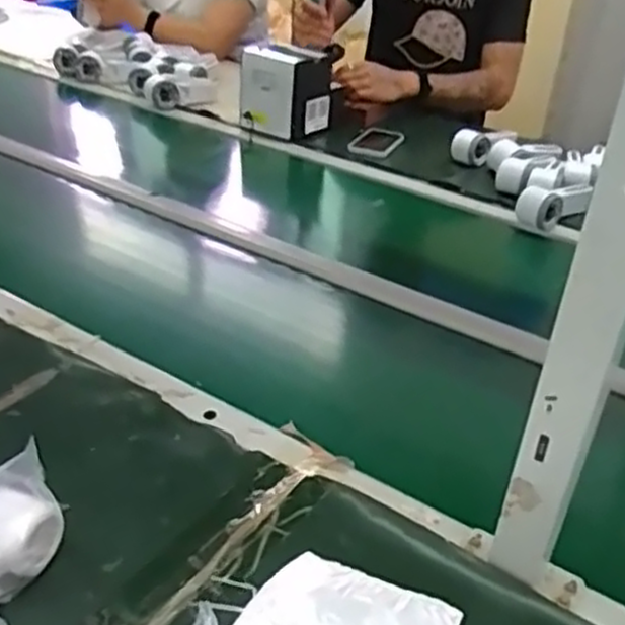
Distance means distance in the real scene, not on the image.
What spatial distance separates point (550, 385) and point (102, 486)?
0.402 metres

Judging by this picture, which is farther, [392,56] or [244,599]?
[392,56]

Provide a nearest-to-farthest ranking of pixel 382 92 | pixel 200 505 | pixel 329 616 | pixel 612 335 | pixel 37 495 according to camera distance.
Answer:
1. pixel 612 335
2. pixel 329 616
3. pixel 37 495
4. pixel 200 505
5. pixel 382 92

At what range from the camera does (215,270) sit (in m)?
2.763

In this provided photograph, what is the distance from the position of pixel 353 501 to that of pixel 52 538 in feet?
0.801

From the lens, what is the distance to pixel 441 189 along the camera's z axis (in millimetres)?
1328

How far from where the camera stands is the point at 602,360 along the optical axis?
466mm

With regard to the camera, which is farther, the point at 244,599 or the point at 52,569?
the point at 52,569

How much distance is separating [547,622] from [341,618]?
0.164 meters

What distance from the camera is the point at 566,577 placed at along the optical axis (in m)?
0.591

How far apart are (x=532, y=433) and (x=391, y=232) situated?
5.187 feet

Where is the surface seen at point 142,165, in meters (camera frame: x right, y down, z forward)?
(-0.397, -0.339, 1.816)

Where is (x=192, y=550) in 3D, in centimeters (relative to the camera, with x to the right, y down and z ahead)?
(-9.8, 19.5, 60.4)

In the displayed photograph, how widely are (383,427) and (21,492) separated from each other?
2077mm

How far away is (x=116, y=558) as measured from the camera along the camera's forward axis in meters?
0.598

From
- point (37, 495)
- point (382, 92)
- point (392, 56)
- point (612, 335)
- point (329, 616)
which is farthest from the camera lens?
point (392, 56)

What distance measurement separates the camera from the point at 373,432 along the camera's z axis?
8.537 ft

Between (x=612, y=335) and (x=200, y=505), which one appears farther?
(x=200, y=505)

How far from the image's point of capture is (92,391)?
76.4cm

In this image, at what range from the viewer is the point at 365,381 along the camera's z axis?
2651 mm

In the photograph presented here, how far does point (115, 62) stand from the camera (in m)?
1.694

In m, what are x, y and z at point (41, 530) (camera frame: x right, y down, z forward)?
(-0.205, 0.165, 0.562)

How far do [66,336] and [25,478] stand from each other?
0.996ft
